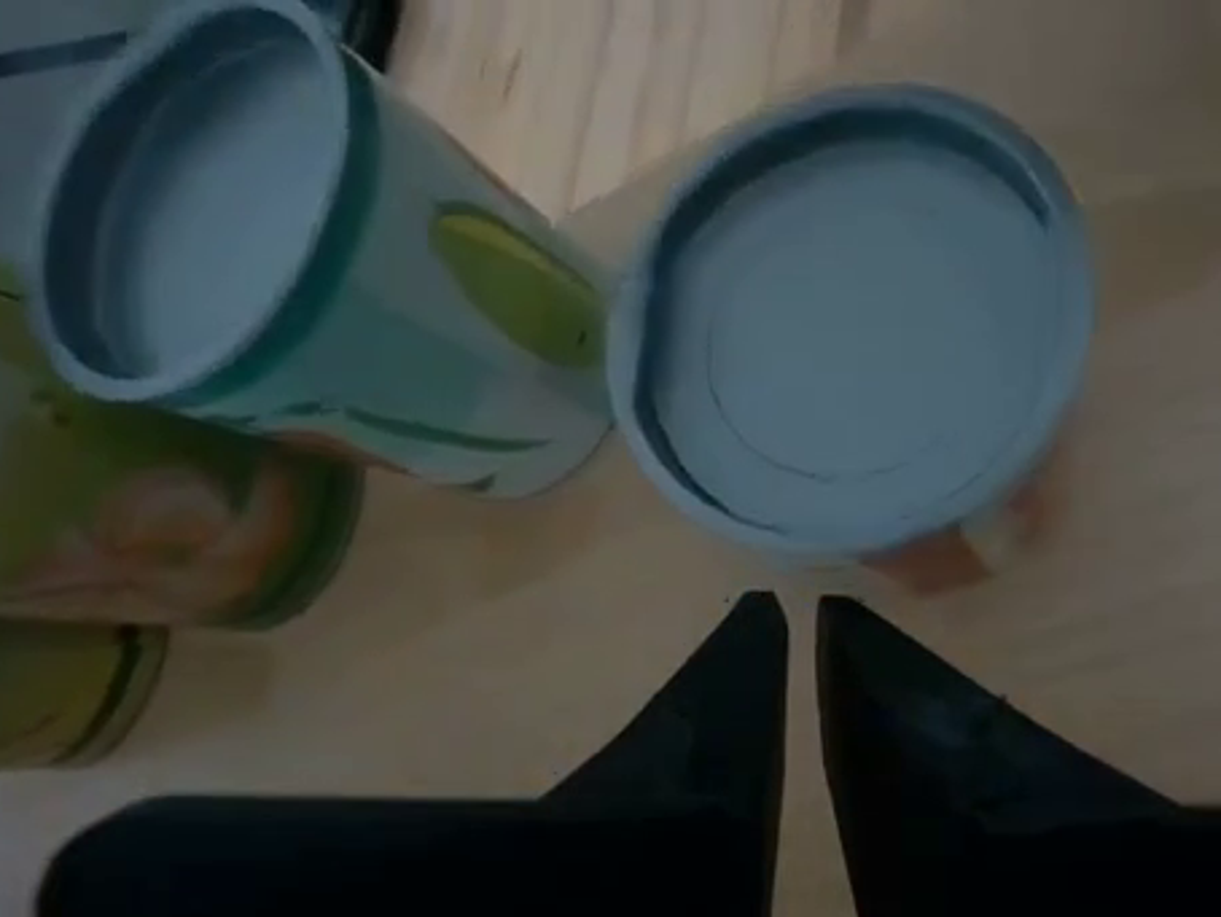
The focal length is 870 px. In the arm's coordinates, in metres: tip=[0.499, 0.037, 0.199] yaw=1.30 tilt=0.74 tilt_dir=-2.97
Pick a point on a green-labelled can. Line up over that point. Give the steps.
Green-labelled can: pixel (219, 186)
Where the gripper would land: (900, 680)
Offset right in the image ≈ -0.083 m
Offset up in the image ≈ 0.070 m
Image right, in the arm's axes = (cos(yaw), sin(yaw)) = (cos(1.30), sin(1.30)) = (0.267, 0.964)
Image up, in the arm's axes = (-sin(yaw), cos(yaw)) = (-0.964, 0.267)
Move = offset right × image right + offset up × image up = -0.083 × (0.267, 0.964) + 0.070 × (-0.964, 0.267) = (-0.090, -0.061) m
New position = tip + move = (0.499, 0.037) + (-0.090, -0.061) = (0.409, -0.024) m
Distance to move = √((-0.090)² + (-0.061)²) = 0.109 m
Lined up before the move (within 0.02 m)? 0.109 ≥ 0.02, so no
